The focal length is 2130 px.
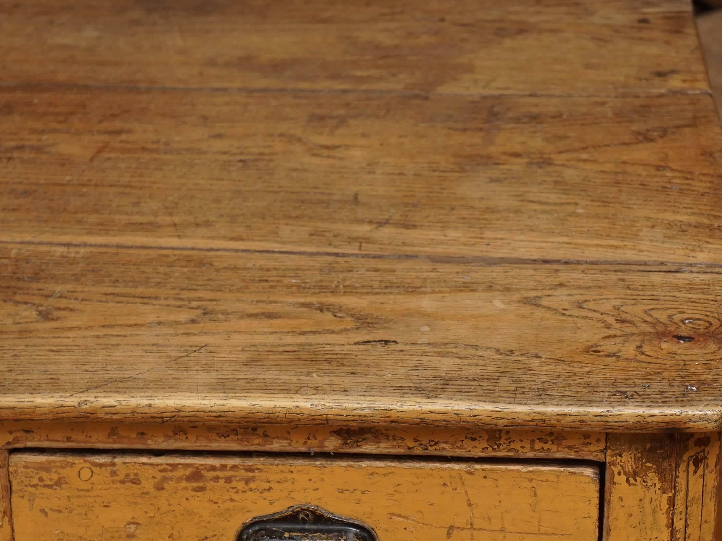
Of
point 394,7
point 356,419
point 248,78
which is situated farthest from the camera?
point 394,7

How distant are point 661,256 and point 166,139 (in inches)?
17.5

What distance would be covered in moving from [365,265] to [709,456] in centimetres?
24

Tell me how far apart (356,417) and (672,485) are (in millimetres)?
194

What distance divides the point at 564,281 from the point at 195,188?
313 millimetres

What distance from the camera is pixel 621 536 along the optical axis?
45.8 inches

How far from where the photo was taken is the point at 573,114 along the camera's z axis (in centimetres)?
160

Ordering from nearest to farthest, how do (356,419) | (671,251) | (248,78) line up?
(356,419) < (671,251) < (248,78)

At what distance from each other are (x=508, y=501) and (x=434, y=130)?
0.47 meters

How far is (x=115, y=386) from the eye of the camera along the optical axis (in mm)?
1071

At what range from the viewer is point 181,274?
124cm

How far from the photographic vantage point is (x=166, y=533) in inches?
46.9

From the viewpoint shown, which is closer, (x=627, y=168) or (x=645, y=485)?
(x=645, y=485)

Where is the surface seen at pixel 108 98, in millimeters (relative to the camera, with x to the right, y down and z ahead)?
(-200, -136, 1678)

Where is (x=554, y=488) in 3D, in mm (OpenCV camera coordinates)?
(105, 119, 1158)

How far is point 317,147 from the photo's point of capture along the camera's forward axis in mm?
1535

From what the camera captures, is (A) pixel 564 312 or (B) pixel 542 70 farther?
(B) pixel 542 70

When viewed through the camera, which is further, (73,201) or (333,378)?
(73,201)

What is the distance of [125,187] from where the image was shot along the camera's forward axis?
4.68 ft

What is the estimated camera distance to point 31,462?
117 centimetres

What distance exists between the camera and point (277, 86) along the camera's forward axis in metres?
1.72

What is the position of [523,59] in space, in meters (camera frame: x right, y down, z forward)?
(0.14, -0.18, 1.80)

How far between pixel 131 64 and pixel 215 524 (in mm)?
691
